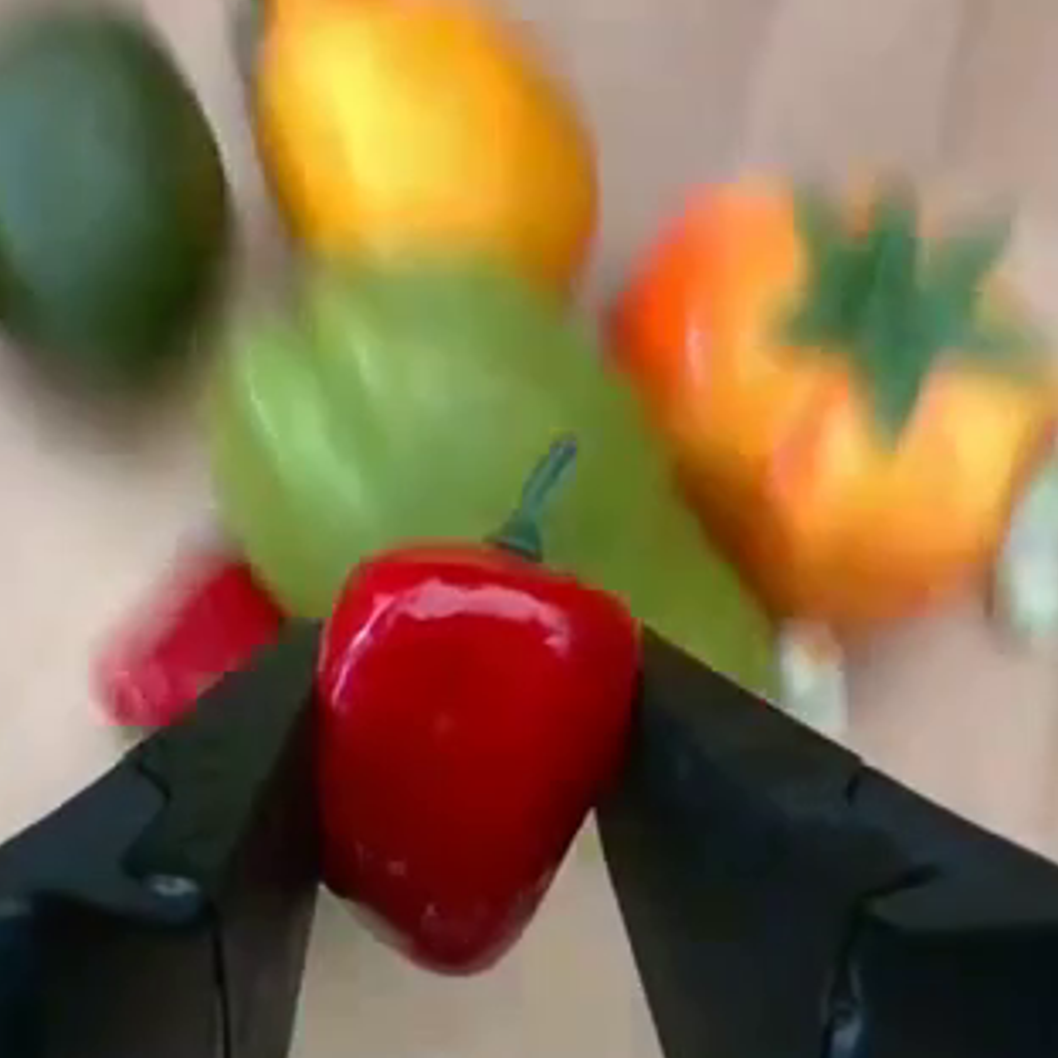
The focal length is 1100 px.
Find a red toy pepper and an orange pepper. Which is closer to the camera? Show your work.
Red toy pepper: at (476, 673), depth ~ 8.2 cm
Orange pepper: at (839, 364), depth ~ 17.3 cm
Depths: 8.2 < 17.3
Closer: red toy pepper
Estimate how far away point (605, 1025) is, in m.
0.191
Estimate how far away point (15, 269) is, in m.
0.182
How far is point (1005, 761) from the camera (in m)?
0.219
